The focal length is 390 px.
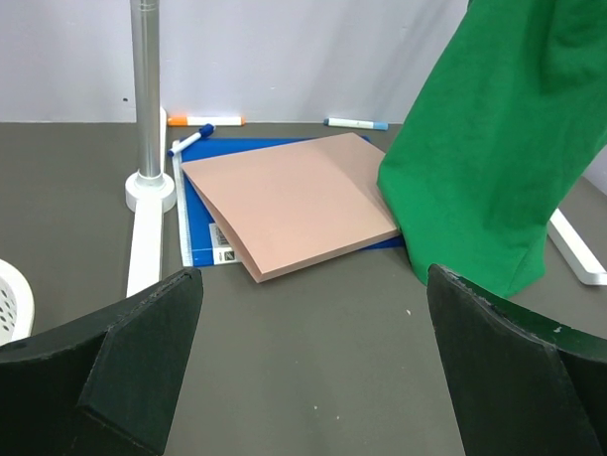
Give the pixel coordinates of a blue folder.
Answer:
[198, 210]

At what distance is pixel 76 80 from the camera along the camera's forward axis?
0.542 m

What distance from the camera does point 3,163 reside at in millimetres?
491

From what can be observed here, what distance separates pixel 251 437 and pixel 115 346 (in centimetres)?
27.2

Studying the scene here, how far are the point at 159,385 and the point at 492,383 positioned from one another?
0.089 metres

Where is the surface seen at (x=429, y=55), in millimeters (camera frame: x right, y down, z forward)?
(222, -303, 669)

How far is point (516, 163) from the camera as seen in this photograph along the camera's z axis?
44.1cm

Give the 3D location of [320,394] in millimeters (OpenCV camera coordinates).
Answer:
(16, 151, 351)

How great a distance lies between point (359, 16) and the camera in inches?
23.08

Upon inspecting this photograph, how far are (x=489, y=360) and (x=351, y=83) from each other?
0.638 metres

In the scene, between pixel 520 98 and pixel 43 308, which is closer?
pixel 43 308

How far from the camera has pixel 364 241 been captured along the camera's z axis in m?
0.456

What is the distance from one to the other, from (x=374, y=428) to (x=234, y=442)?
12.1cm

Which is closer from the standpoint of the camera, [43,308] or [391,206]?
[43,308]

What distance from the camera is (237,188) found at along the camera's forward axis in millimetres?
492

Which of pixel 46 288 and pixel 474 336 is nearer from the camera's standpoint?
pixel 474 336

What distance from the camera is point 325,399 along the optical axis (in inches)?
13.76

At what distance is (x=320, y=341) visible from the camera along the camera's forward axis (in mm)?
391
